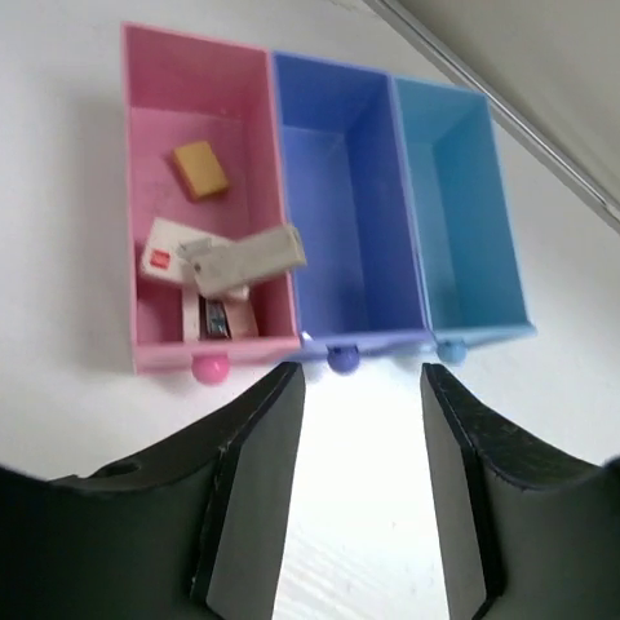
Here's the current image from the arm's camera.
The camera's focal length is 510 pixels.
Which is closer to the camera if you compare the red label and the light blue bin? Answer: The red label, it seems.
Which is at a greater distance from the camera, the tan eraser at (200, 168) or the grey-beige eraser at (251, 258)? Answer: The tan eraser is further.
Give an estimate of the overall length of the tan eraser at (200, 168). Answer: Estimated 3.5 centimeters.
